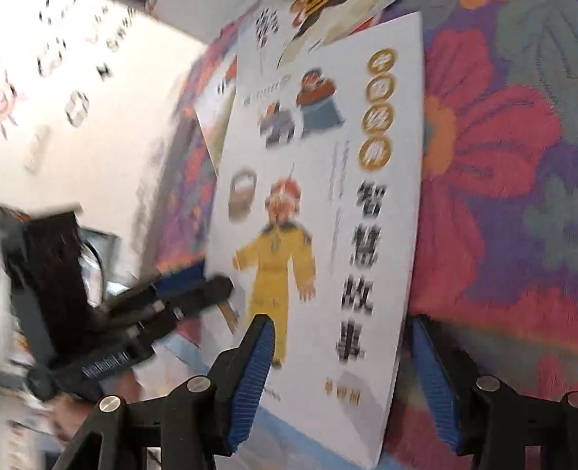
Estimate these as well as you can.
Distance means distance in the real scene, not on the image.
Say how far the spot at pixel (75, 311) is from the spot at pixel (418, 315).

219 millimetres.

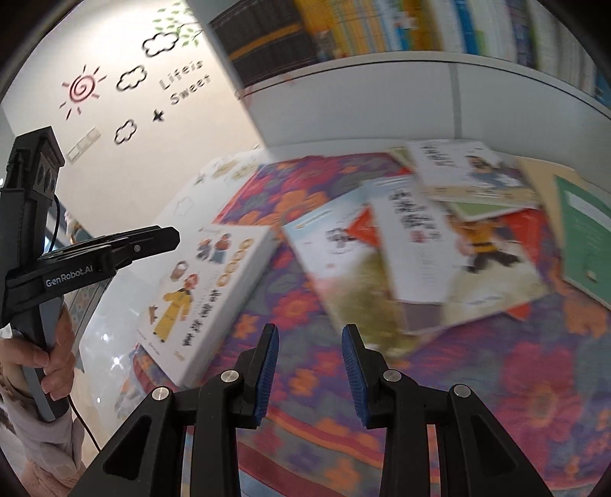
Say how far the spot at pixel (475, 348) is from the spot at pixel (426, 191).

183 millimetres.

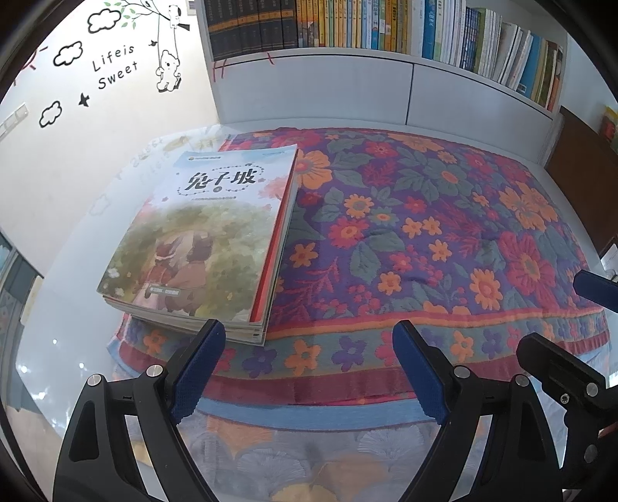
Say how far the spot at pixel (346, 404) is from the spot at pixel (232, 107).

658 millimetres.

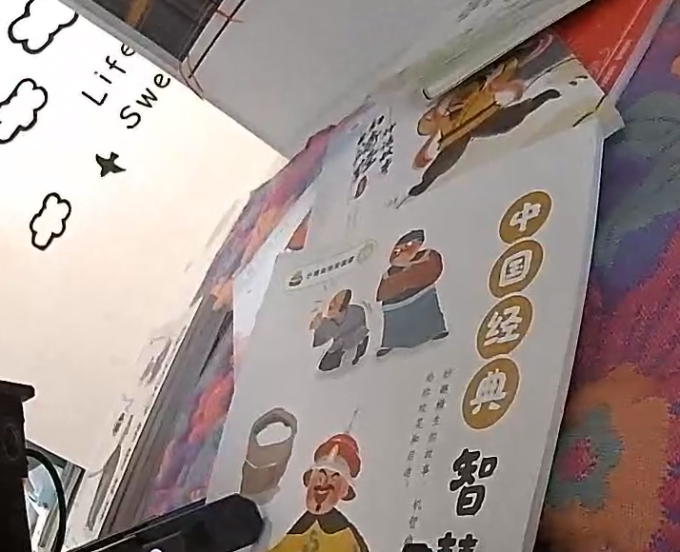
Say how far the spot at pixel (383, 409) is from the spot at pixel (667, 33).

169 millimetres.

